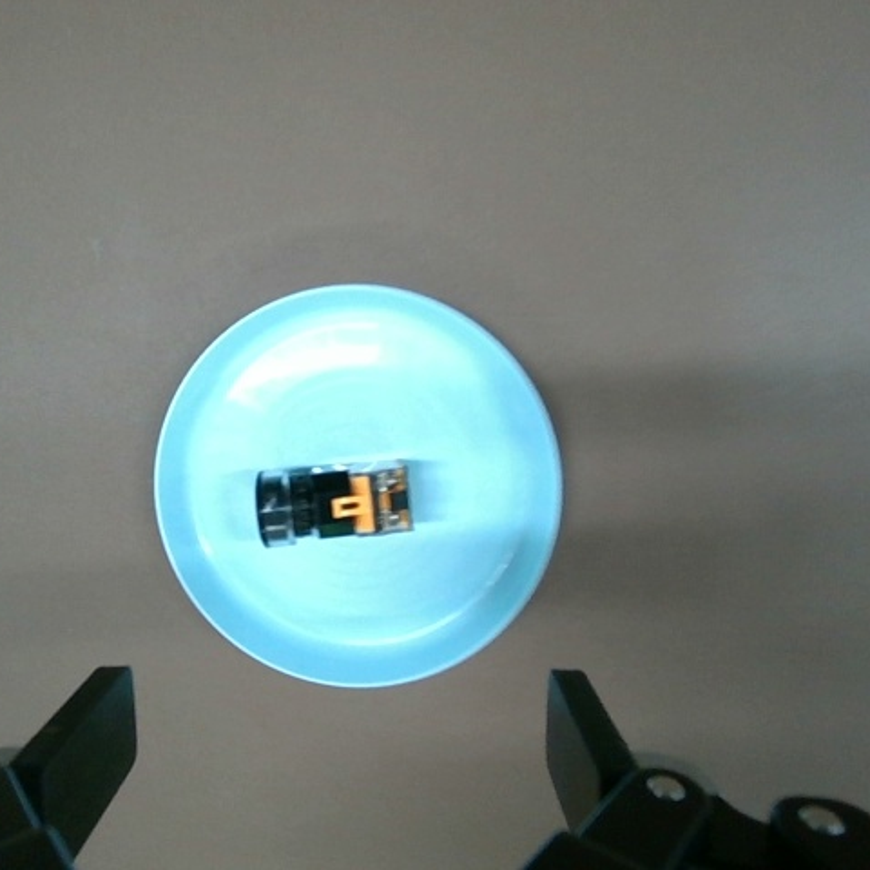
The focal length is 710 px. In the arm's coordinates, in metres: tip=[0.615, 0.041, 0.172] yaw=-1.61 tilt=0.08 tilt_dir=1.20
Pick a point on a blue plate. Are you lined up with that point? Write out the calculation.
Blue plate: at (356, 372)
Where the gripper would land: (390, 550)
Gap right in the image ≈ -0.014 m
Gap up in the image ≈ 0.085 m
Image right, in the arm's axes = (cos(yaw), sin(yaw)) = (cos(-1.61), sin(-1.61)) = (-0.039, -0.999)
Image up, in the arm's axes = (-sin(yaw), cos(yaw)) = (0.999, -0.039)
Move = gap right × image right + gap up × image up = -0.014 × (-0.039, -0.999) + 0.085 × (0.999, -0.039) = (0.085, 0.011) m
Goal = tip + move = (0.615, 0.041) + (0.085, 0.011) = (0.700, 0.052) m
Distance to move = √(0.085² + 0.011²) = 0.086 m
Lined up (within 0.02 m)? 0.086 ≥ 0.02, so no
